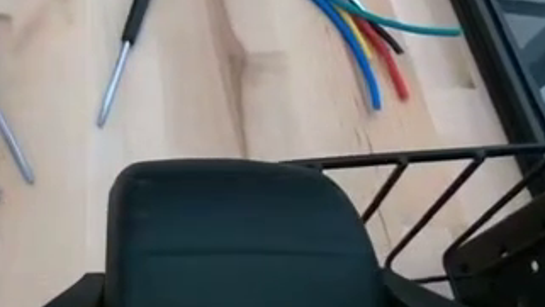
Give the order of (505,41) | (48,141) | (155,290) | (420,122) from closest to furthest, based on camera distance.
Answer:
(155,290) → (48,141) → (420,122) → (505,41)

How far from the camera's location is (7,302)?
23.1 centimetres

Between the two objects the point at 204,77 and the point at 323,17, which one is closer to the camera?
the point at 204,77

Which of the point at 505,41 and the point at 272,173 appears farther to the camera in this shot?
the point at 505,41

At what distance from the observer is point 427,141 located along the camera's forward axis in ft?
1.222

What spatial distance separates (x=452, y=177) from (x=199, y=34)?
18.3 centimetres

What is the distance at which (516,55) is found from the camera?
0.418 m

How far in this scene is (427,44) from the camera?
423 mm

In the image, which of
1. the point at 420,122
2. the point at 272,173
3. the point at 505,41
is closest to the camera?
the point at 272,173

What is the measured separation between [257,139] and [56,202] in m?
0.122

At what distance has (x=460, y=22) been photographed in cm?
44.7

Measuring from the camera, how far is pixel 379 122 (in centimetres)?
36.8

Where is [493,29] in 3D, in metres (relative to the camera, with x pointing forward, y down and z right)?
(0.429, -0.087, 0.154)

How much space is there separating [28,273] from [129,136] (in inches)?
3.76

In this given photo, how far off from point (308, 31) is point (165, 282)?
13.04 inches

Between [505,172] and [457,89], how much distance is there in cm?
6.7

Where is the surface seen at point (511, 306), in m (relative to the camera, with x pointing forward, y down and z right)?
(0.251, 0.067, 0.102)

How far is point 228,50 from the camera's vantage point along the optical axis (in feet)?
1.181

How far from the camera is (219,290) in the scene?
8.2 centimetres

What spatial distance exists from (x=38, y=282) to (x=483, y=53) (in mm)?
343

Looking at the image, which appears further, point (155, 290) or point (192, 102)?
point (192, 102)

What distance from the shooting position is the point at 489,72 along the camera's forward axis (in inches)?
16.45

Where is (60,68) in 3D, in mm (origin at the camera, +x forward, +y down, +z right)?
(310, -50, -123)
